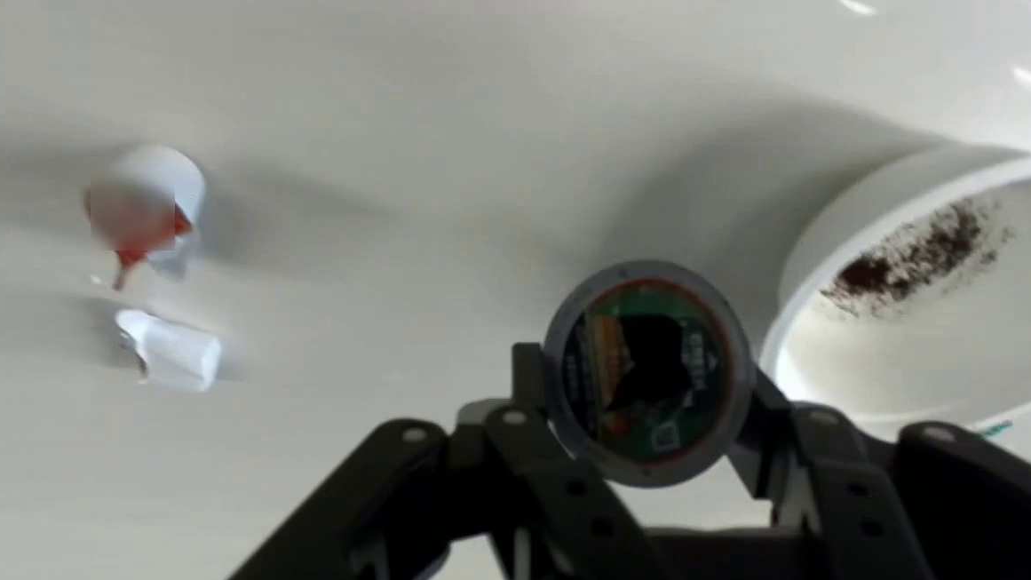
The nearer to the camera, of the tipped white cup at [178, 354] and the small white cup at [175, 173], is the small white cup.
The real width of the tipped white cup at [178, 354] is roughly 1.1 inches.
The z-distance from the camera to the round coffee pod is 5.7 inches.
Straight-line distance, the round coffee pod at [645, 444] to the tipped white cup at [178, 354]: 8.8 inches.
